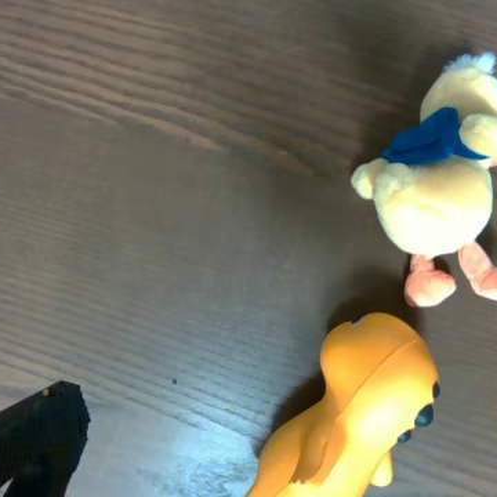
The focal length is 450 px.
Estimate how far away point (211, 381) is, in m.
0.29
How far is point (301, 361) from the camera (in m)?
0.29
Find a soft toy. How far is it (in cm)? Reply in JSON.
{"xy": [427, 184], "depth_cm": 24.1}
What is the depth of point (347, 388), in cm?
23.6
